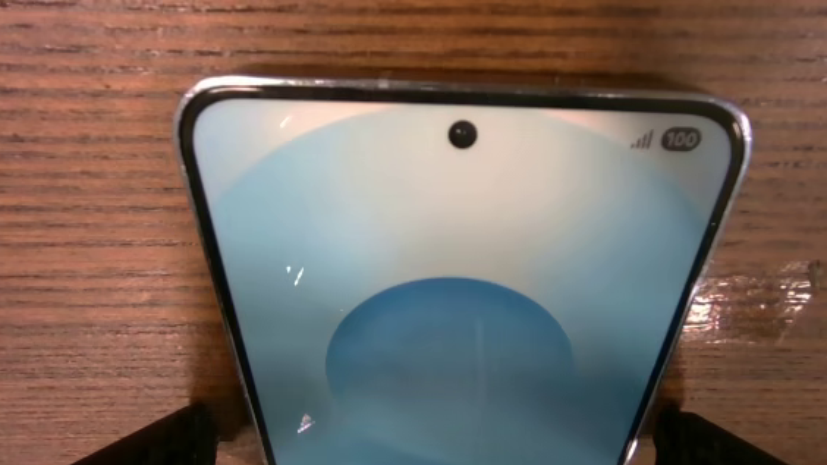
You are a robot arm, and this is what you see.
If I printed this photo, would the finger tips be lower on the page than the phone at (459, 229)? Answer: Yes.
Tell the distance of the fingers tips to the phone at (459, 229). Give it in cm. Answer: 4.8 cm.
